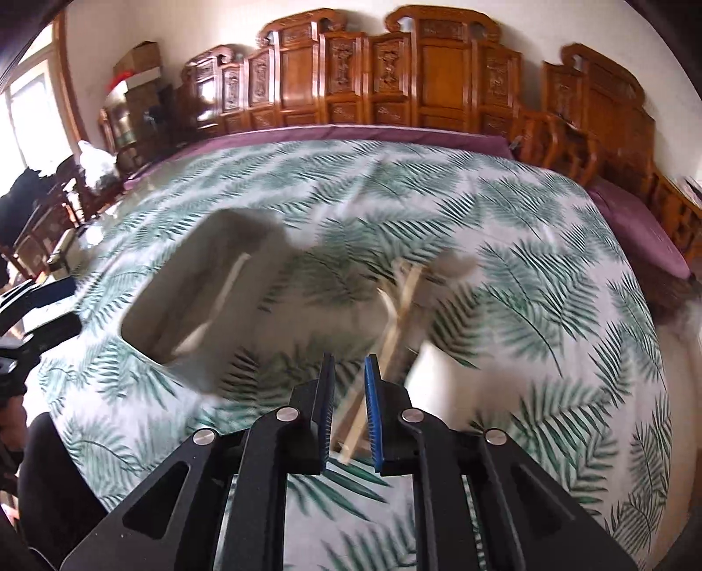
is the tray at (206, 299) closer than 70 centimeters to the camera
yes
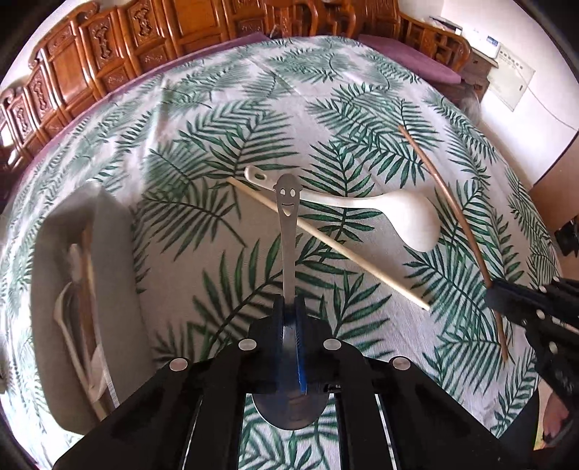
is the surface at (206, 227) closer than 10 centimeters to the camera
no
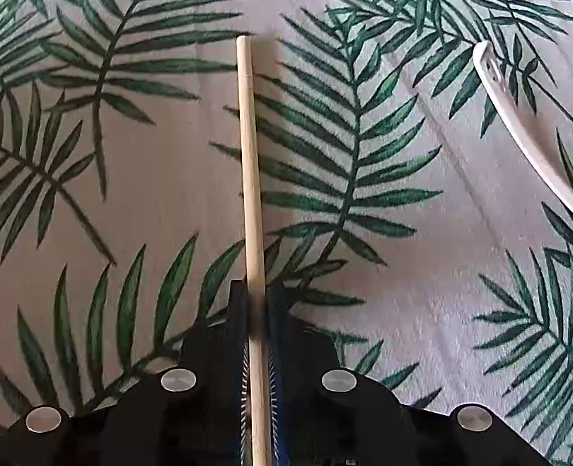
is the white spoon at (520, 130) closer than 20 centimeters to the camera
yes
